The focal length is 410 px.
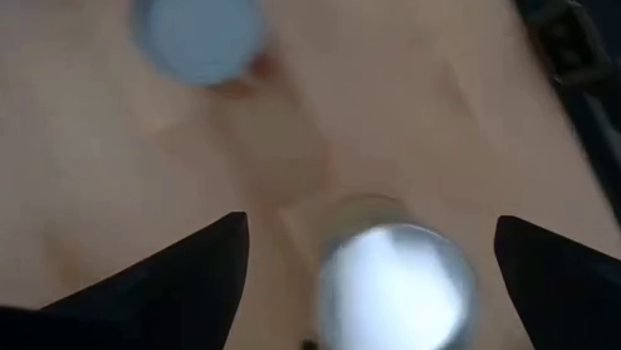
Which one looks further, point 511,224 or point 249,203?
point 249,203

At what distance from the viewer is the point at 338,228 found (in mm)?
262

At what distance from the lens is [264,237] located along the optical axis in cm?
26.3

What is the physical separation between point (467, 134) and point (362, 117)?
0.069m

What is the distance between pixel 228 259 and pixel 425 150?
194 mm

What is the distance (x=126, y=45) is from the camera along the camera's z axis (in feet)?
0.846

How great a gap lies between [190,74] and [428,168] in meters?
0.152

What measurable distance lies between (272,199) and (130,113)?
102 mm

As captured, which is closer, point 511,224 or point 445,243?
point 511,224

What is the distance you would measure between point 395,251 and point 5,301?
0.249m

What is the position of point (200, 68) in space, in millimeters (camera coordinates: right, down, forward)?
(-54, -53, 207)

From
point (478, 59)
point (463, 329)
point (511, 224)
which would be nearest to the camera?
point (511, 224)

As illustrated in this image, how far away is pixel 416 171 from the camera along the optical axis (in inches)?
10.20

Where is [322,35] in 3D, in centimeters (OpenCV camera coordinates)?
(0.8, -8.8, 25.5)

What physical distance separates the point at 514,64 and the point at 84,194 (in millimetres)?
286

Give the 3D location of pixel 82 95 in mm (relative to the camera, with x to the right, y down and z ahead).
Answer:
(-140, -49, 260)

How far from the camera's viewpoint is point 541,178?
10.13 inches

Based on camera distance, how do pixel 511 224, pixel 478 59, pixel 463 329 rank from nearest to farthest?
pixel 511 224 < pixel 463 329 < pixel 478 59

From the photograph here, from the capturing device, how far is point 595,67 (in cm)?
21.1

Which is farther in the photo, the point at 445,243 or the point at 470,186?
the point at 470,186

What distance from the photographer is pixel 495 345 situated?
0.264 m

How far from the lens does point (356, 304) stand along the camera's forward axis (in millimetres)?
168

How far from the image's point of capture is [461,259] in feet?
0.540
